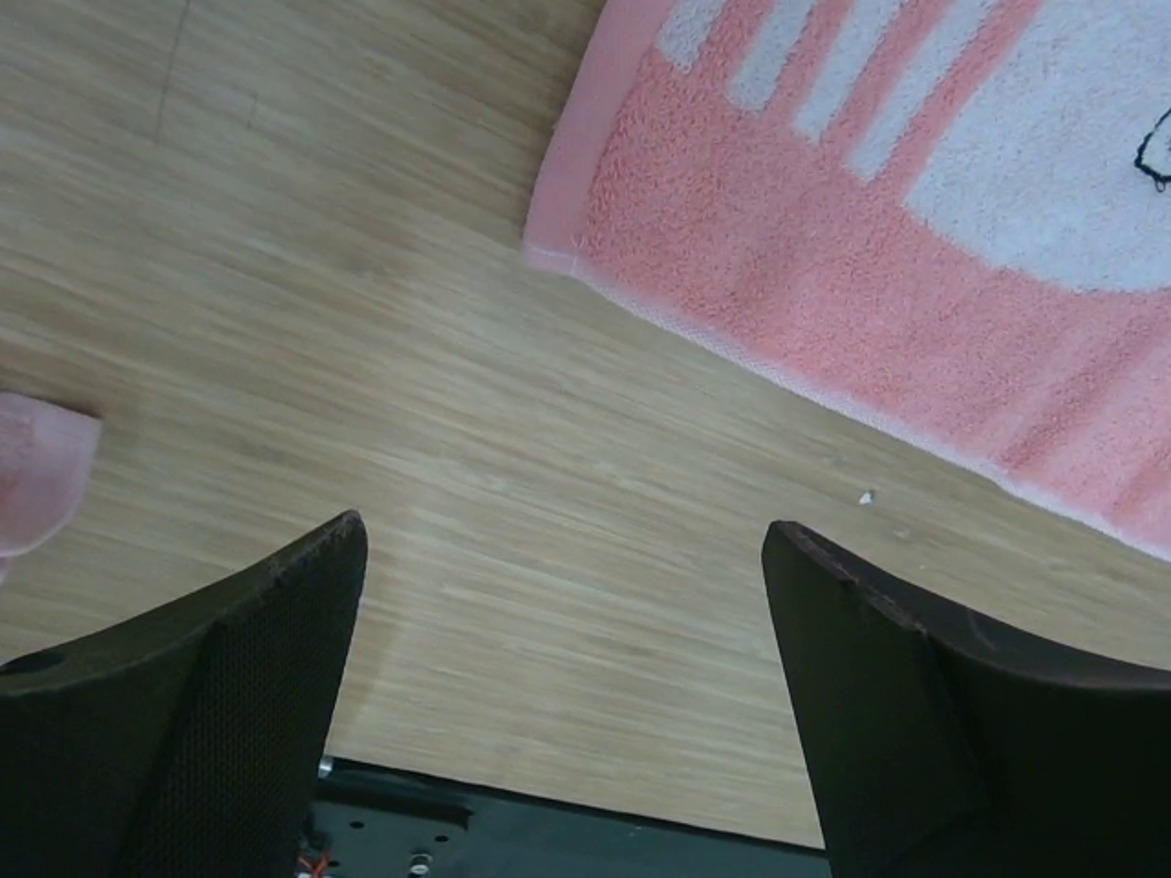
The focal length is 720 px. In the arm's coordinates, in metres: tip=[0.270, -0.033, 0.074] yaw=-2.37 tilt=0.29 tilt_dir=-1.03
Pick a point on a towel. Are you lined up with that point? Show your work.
Towel: at (891, 202)
Where the gripper would land: (557, 379)
Gap right in the image ≈ 0.083 m
Gap up in the image ≈ 0.050 m
Image right, in the arm's axes = (cos(yaw), sin(yaw)) = (cos(-2.37), sin(-2.37)) = (-0.717, -0.697)
Image up, in the arm's axes = (-sin(yaw), cos(yaw)) = (0.697, -0.717)
Move = gap right · image right + gap up · image up = 0.083 · (-0.717, -0.697) + 0.050 · (0.697, -0.717) = (-0.025, -0.094) m
New position = tip + move = (0.270, -0.033) + (-0.025, -0.094) = (0.245, -0.127) m
Length of the move = √((-0.025)² + (-0.094)²) = 0.097 m
Lined up (within 0.02 m)? 0.097 ≥ 0.02, so no
